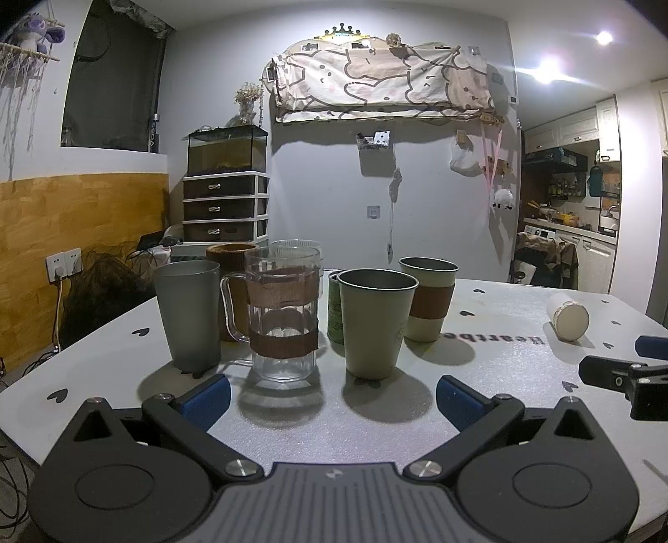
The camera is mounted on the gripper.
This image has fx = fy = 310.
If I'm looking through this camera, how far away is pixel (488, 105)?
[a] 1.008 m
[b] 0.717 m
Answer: a
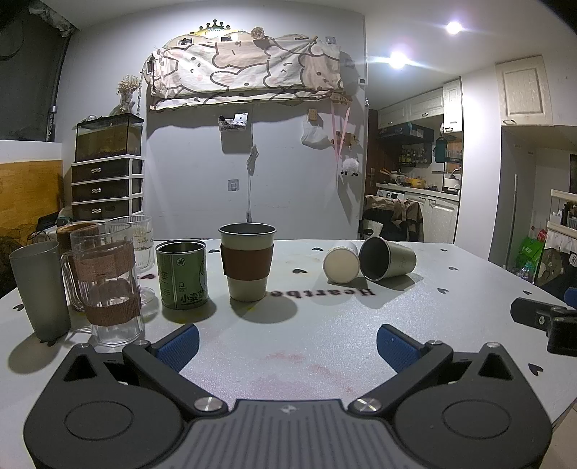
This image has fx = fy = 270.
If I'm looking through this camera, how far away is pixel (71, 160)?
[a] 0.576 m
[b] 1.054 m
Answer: b
